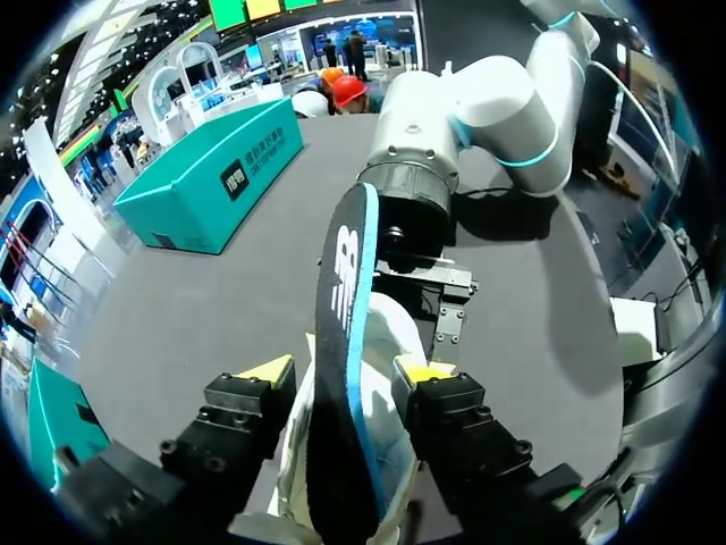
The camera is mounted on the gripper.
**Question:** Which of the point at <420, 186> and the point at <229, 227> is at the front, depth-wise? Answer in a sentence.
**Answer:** I'd say the point at <420, 186>.

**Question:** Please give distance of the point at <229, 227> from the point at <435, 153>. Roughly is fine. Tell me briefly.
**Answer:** About 0.33 meters apart.

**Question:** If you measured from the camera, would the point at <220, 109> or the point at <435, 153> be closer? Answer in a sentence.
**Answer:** The point at <435, 153> is nearer.

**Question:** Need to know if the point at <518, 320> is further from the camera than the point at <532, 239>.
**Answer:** Nope.

